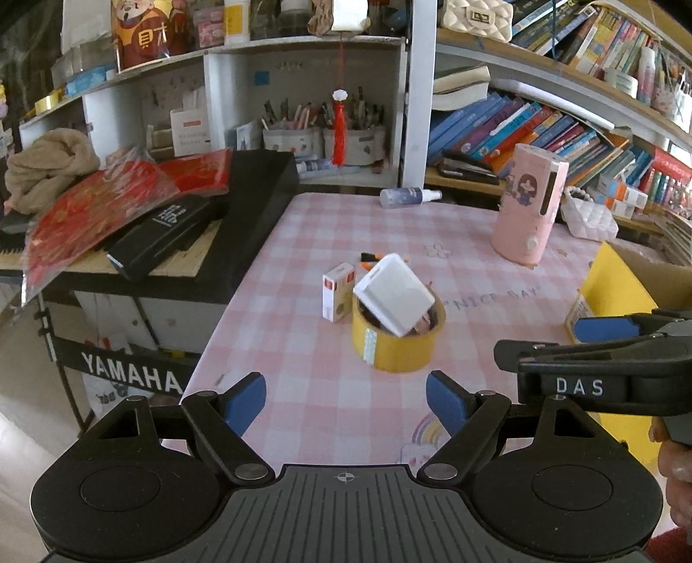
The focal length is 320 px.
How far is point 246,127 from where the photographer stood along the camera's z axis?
2.148 ft

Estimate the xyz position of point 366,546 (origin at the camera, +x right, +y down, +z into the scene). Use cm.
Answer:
(0.3, 4.0, 4.1)

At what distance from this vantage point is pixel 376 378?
0.28 metres

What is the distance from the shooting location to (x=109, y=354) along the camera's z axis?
0.72 meters

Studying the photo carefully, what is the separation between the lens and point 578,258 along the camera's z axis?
17.92 inches

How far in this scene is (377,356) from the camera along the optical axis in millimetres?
274

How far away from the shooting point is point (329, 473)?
0.06 meters

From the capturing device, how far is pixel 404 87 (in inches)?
19.45

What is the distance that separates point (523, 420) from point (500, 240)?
40.9 cm

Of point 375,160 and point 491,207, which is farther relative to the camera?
point 375,160

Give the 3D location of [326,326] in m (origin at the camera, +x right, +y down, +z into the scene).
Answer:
(-0.021, 0.027, 0.321)

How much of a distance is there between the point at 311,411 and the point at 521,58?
26.10 inches

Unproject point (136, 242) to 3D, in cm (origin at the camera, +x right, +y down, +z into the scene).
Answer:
(-27.6, -7.4, 35.4)

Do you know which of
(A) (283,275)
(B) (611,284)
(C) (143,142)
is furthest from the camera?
(C) (143,142)

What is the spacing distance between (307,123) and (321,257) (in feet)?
1.40

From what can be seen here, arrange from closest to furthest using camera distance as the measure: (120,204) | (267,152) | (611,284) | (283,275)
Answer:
(611,284) → (283,275) → (120,204) → (267,152)

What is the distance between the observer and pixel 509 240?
0.42 metres

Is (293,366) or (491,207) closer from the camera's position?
(293,366)

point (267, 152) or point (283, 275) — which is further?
point (267, 152)

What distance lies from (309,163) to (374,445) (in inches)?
23.16

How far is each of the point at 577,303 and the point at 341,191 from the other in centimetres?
48.8

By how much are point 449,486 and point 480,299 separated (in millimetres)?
337

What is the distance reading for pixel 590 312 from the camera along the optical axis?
0.28m
